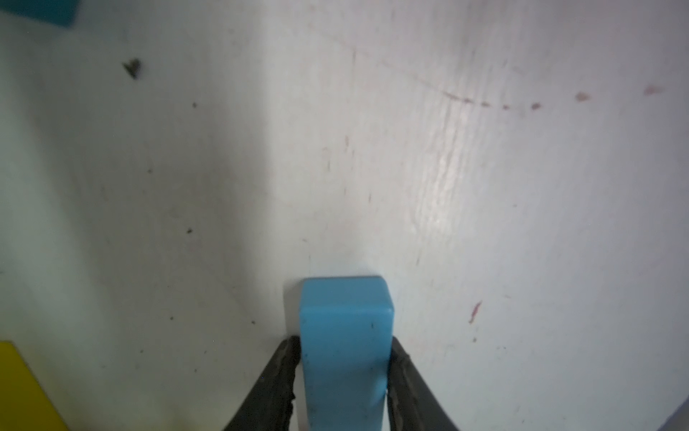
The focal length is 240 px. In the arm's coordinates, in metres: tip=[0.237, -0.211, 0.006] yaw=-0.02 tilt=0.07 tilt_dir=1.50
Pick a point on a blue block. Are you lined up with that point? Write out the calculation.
Blue block: pixel (345, 309)
Spot straight below the gripper: (340, 349)
Error right in the image ≈ 0.001 m
Error up in the image ≈ 0.031 m
Image right, in the arm's axes = (cos(yaw), sin(yaw)) = (cos(-0.02), sin(-0.02)) = (1.000, -0.020)
Image up, in the arm's axes = (-sin(yaw), cos(yaw)) = (0.020, 1.000)
Move = error right · image right + error up · image up = 0.001 · (1.000, -0.020) + 0.031 · (0.020, 1.000) = (0.002, 0.031) m
Goal = tip + move = (0.237, -0.211) + (0.002, 0.031) = (0.239, -0.180) m
Distance to move = √(0.002² + 0.031²) = 0.031 m
Lined up (within 0.02 m)? 0.031 ≥ 0.02, so no
